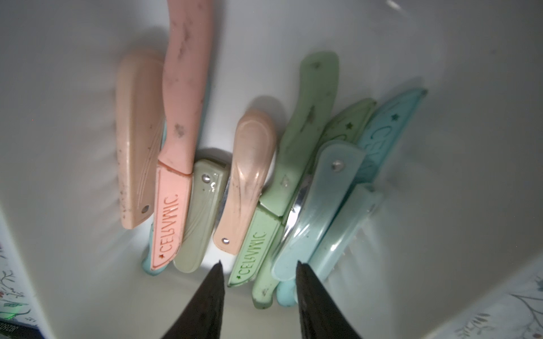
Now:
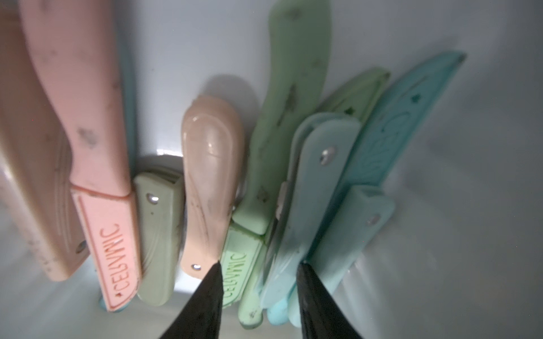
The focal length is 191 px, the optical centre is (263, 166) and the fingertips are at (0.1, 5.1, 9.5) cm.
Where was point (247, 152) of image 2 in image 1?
[278, 148]
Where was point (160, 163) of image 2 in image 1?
[211, 154]
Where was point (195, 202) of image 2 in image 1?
[236, 183]
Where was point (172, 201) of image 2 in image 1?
[220, 181]
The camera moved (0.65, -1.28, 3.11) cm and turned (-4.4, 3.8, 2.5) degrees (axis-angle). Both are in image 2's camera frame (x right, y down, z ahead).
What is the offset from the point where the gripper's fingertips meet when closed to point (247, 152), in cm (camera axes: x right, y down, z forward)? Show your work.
Same point in image 1: (278, 148)
Lens distortion: small
Corrected for the turn = (278, 148) rotated by (4.4, -3.8, -2.5) degrees = (264, 133)
Disparity in y = 133 - 152 = -19 px
Pixels from centre = 133 - 166 = -33 px
Depth = (focal length * move down - pixels from centre * move ahead) / disparity = (191 * (-1.28) - (-33) * 3.11) / (-19) = (-244.48 - (-102.63)) / (-19) = -141.85 / (-19) = 7.5 cm
Right of the camera = (x - centre x) * depth / focal length = (247 - 263) * 7.5 / 191 = -0.6 cm
Down from the camera = (y - centre y) * depth / focal length = (152 - 166) * 7.5 / 191 = -0.5 cm
Offset = (right, down, depth) - fingertips = (-0.6, -0.5, 7.5) - (0.1, 5.1, 9.5) = (-0.7, -5.6, -2.0) cm
Between the fingers? no
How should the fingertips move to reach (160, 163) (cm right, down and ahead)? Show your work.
Same point in image 1: (211, 154)
Lens distortion: small
Corrected for the turn = (211, 154) rotated by (4.4, -3.8, -2.5) degrees = (196, 141)
Disparity in x = 196 - 160 = 36 px
Pixels from centre = 196 - 263 = -67 px
Depth = (focal length * move right - pixels from centre * move ahead) / disparity = (191 * 0.65 - (-67) * 3.11) / 36 = (124.15 - (-208.37)) / 36 = 332.52 / 36 = 9.2 cm
Right of the camera = (x - centre x) * depth / focal length = (160 - 263) * 9.2 / 191 = -5.0 cm
Down from the camera = (y - centre y) * depth / focal length = (163 - 166) * 9.2 / 191 = -0.1 cm
Offset = (right, down, depth) - fingertips = (-5.0, -0.1, 9.2) - (0.1, 5.1, 9.5) = (-5.1, -5.2, -0.3) cm
Between the fingers? no
